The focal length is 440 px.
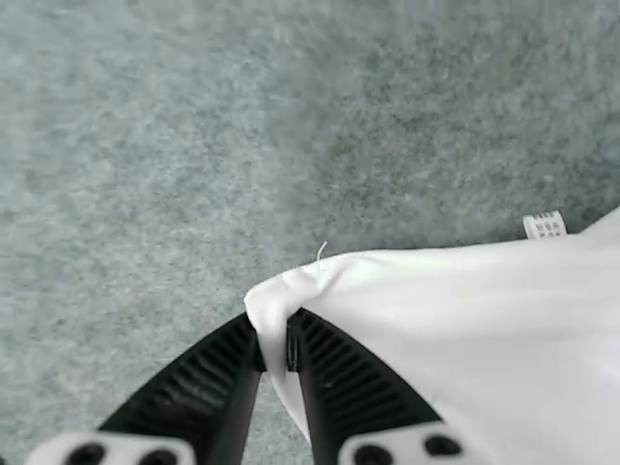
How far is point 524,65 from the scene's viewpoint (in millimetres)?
133

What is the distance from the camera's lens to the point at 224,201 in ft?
0.493

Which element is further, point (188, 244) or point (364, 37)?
point (188, 244)

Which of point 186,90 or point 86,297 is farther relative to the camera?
point 86,297

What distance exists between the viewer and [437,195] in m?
0.147

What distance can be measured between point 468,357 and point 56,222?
0.491ft

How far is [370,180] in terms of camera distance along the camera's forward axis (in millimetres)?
146

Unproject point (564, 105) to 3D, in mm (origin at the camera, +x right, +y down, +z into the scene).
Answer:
(82, -38, 137)

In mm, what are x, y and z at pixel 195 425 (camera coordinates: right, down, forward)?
(-19, 36, 81)

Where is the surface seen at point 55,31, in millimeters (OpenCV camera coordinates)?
(-74, -60, 133)

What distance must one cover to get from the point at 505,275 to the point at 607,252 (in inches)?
1.31

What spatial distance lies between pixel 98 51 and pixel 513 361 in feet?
0.551

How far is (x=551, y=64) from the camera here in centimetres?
13.3

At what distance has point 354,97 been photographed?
13.7 cm

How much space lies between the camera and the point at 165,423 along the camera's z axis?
0.081m

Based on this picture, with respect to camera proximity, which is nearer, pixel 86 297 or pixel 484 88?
pixel 484 88

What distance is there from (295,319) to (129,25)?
0.327 feet

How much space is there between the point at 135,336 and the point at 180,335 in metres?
0.017

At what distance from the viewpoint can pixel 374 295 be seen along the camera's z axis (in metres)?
0.146

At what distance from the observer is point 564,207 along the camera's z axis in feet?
0.486

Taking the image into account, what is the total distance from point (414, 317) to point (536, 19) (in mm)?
97
